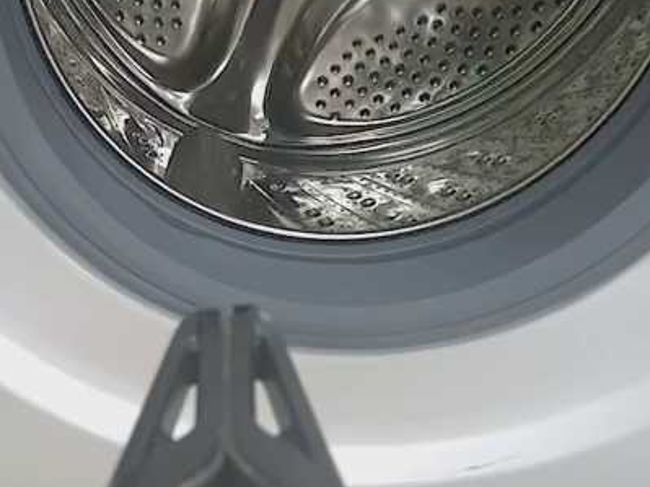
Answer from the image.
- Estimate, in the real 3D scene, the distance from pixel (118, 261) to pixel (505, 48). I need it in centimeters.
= 46.6
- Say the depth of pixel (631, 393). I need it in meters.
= 0.414
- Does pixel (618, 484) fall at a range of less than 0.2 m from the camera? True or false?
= false
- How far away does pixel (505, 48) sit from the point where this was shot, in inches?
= 28.6
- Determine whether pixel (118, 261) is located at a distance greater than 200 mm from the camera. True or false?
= true
